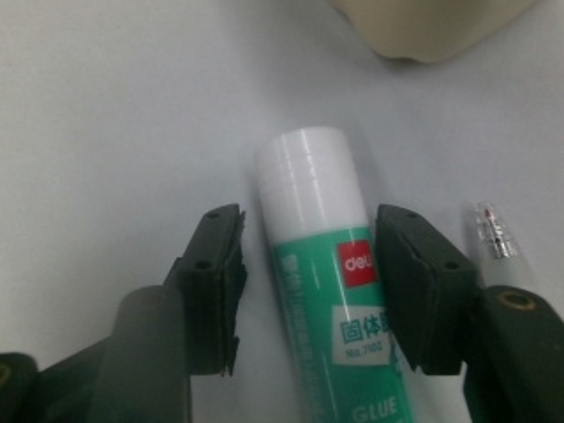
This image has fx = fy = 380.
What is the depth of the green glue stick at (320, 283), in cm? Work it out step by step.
Physical size ≈ 2.5 cm
Endpoints: (276, 293), (376, 271)
Size in pixels = √((376 − 276)² + (293 − 271)²) = 102 px
Distance = focal length × physical size / size in pixels = 380 × 2.5 / 102 = 9.3 cm
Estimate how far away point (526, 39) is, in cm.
12.2
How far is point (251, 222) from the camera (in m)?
0.113
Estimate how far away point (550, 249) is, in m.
0.110
